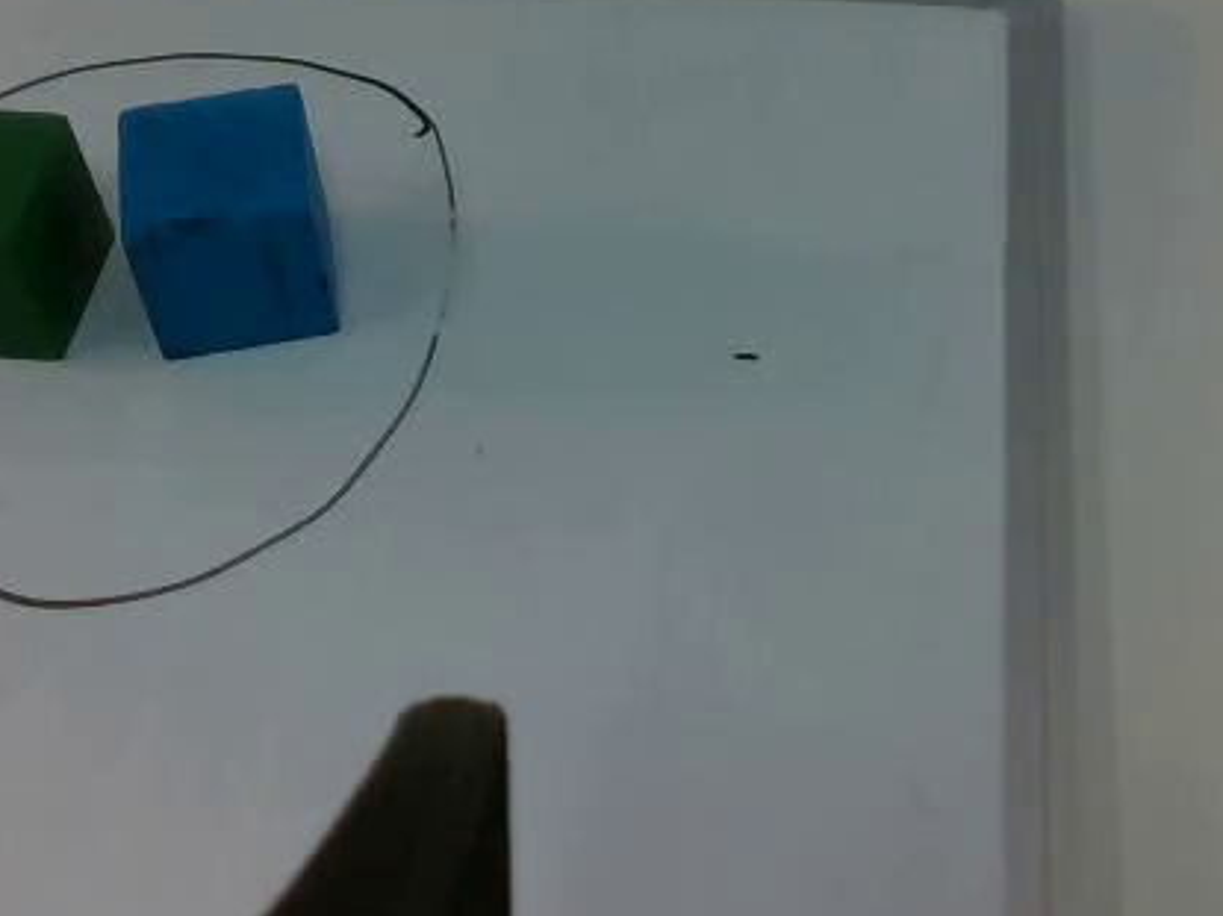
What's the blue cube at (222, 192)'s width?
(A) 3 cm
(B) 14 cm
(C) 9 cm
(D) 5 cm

D

